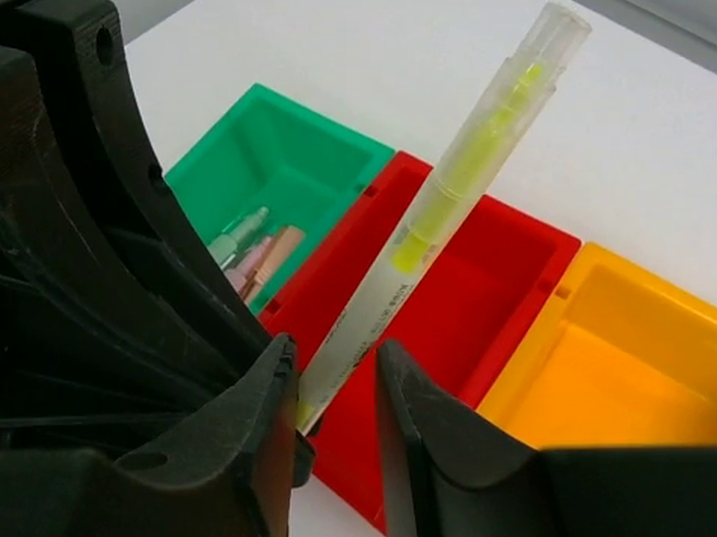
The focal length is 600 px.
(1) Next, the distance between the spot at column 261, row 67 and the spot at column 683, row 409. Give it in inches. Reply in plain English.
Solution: A string stretched from the spot at column 261, row 67 to the spot at column 683, row 409 would measure 16.5 inches.
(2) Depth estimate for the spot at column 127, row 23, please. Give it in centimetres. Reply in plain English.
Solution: Along the camera's viewing axis, the spot at column 127, row 23 is 65.1 centimetres out.
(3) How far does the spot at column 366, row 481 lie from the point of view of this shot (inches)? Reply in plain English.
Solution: The spot at column 366, row 481 lies at roughly 12.0 inches from the camera.
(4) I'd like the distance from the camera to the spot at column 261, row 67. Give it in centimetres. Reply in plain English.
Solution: Relative to the camera, the spot at column 261, row 67 sits at a depth of 52.6 centimetres.
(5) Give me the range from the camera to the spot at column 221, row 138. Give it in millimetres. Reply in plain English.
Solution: From the lens, the spot at column 221, row 138 is about 386 millimetres away.
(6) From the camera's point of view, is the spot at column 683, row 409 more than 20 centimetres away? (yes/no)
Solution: Yes
